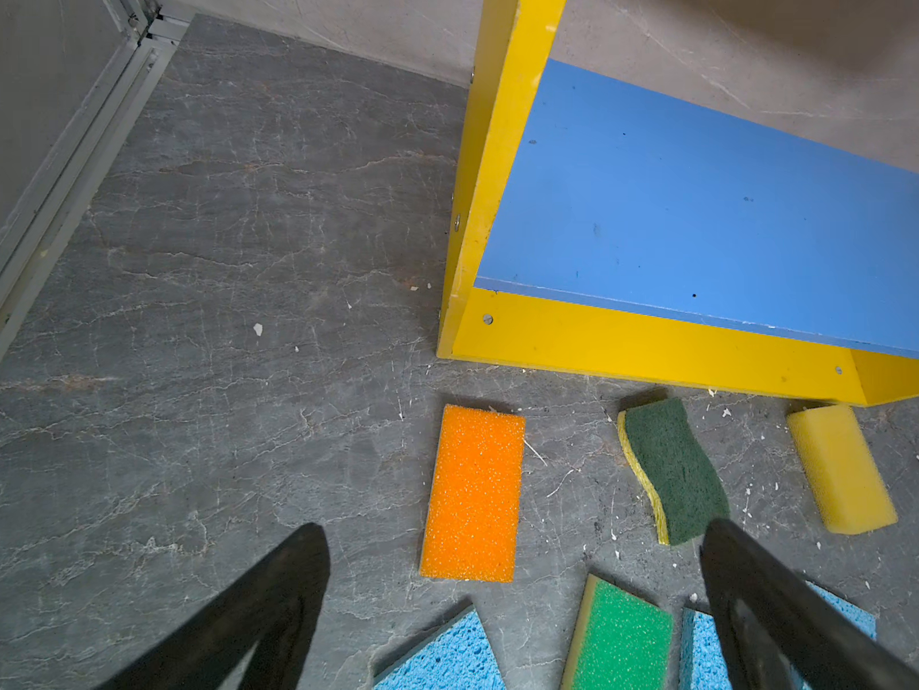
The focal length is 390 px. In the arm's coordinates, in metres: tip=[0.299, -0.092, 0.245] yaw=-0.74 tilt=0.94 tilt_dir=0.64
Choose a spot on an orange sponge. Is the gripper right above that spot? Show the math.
Orange sponge: at (469, 547)
Where the gripper would land: (441, 536)
Gap right in the image ~ 0.022 m
Gap up in the image ~ -0.007 m
Image right, in the arm's axes = (cos(yaw), sin(yaw)) = (cos(-0.74), sin(-0.74)) = (0.738, -0.674)
Image up, in the arm's axes = (-sin(yaw), cos(yaw)) = (0.674, 0.738)
Move = gap right * image right + gap up * image up = 0.022 * (0.738, -0.674) + (-0.007) * (0.674, 0.738) = (0.012, -0.020) m
Target = tip + move = (0.299, -0.092) + (0.012, -0.020) = (0.311, -0.112) m
Length of the move = sqrt(0.012**2 + (-0.020)**2) = 0.023 m
Lined up (within 0.02 m)? 0.023 >= 0.02, so no
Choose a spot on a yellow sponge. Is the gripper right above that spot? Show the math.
Yellow sponge: at (841, 470)
Where the gripper would land: (441, 536)
Gap right in the image ~ 0.391 m
Gap up in the image ~ 0.054 m
Image right, in the arm's axes = (cos(yaw), sin(yaw)) = (cos(-0.74), sin(-0.74)) = (0.738, -0.674)
Image up, in the arm's axes = (-sin(yaw), cos(yaw)) = (0.674, 0.738)
Move = gap right * image right + gap up * image up = 0.391 * (0.738, -0.674) + 0.054 * (0.674, 0.738) = (0.325, -0.224) m
Target = tip + move = (0.299, -0.092) + (0.325, -0.224) = (0.624, -0.316) m
Length of the move = sqrt(0.325**2 + (-0.224)**2) = 0.395 m
Lined up (within 0.02 m)? 0.395 >= 0.02, so no
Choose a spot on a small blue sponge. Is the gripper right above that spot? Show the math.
Small blue sponge: at (450, 659)
Where the gripper would land: (441, 536)
Gap right in the image ~ 0.013 m
Gap up in the image ~ -0.071 m
Image right, in the arm's axes = (cos(yaw), sin(yaw)) = (cos(-0.74), sin(-0.74)) = (0.738, -0.674)
Image up, in the arm's axes = (-sin(yaw), cos(yaw)) = (0.674, 0.738)
Move = gap right * image right + gap up * image up = 0.013 * (0.738, -0.674) + (-0.071) * (0.674, 0.738) = (-0.038, -0.061) m
Target = tip + move = (0.299, -0.092) + (-0.038, -0.061) = (0.261, -0.153) m
Length of the move = sqrt((-0.038)**2 + (-0.061)**2) = 0.072 m
Lined up (within 0.02 m)? 0.072 >= 0.02, so no
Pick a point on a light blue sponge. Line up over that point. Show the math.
Light blue sponge: at (699, 640)
Where the gripper would land: (441, 536)
Gap right in the image ~ 0.208 m
Gap up in the image ~ -0.070 m
Image right, in the arm's axes = (cos(yaw), sin(yaw)) = (cos(-0.74), sin(-0.74)) = (0.738, -0.674)
Image up, in the arm's axes = (-sin(yaw), cos(yaw)) = (0.674, 0.738)
Move = gap right * image right + gap up * image up = 0.208 * (0.738, -0.674) + (-0.070) * (0.674, 0.738) = (0.106, -0.192) m
Target = tip + move = (0.299, -0.092) + (0.106, -0.192) = (0.405, -0.284) m
Length of the move = sqrt(0.106**2 + (-0.192)**2) = 0.219 m
Lined up before moving (within 0.02 m)? 0.219 >= 0.02, so no
